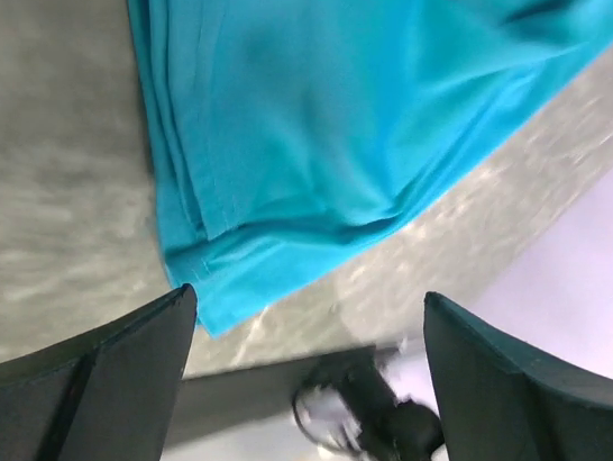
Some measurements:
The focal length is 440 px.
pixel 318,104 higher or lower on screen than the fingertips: Higher.
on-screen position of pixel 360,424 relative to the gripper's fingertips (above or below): Below.
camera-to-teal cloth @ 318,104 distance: 0.195 m.
